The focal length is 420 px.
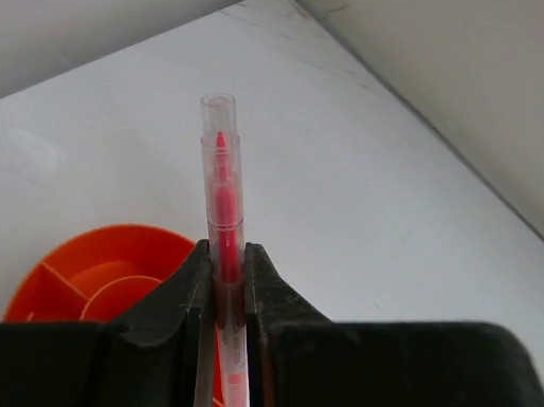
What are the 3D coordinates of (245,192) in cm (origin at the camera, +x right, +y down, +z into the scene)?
(-2.9, -1.1, 43.6)

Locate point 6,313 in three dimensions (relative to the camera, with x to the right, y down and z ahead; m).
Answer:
(-0.152, 0.063, 0.228)

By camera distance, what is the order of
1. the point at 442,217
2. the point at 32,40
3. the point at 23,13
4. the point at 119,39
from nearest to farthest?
the point at 23,13
the point at 32,40
the point at 119,39
the point at 442,217

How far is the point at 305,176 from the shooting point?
476mm

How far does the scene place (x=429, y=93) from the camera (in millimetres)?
591

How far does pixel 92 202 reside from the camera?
371 mm

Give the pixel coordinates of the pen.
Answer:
[221, 181]

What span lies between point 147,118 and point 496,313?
45.2cm

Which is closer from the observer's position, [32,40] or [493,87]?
[32,40]

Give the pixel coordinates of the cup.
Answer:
(104, 230)

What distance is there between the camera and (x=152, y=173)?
1.332 ft

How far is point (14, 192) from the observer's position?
0.348 m

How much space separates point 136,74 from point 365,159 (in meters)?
0.291

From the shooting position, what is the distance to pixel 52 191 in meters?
0.361

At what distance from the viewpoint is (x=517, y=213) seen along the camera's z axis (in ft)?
1.942

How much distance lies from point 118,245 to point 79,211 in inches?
3.57

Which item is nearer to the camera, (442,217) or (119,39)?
(119,39)

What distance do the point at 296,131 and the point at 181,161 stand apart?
0.152m

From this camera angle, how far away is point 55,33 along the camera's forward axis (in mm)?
416
